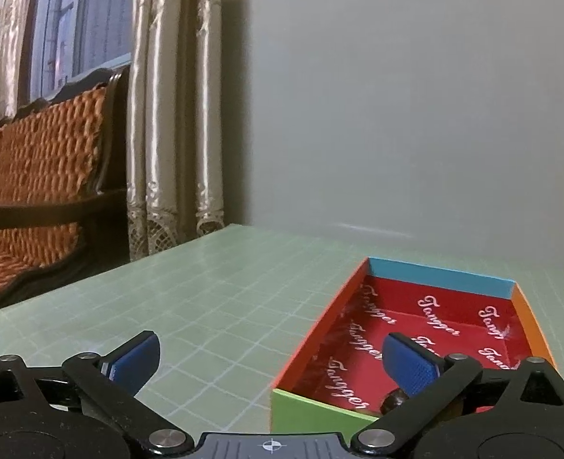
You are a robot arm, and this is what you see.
Comparing the surface at (407, 362) with the surface at (192, 193), the nearer to the camera is the surface at (407, 362).
In this image, the depth of the surface at (464, 244) is roughly 58.4 centimetres.
In camera coordinates, the surface at (531, 331) has a depth of 23.0 centimetres.
The surface at (192, 193) and the surface at (256, 173) are 14.7 centimetres apart.
Between the surface at (256, 173) and the surface at (58, 34), the one that lies farther from the camera is the surface at (58, 34).
Measured in 3D, the distance from the surface at (58, 34) to the surface at (287, 442) is 221.6 centimetres.
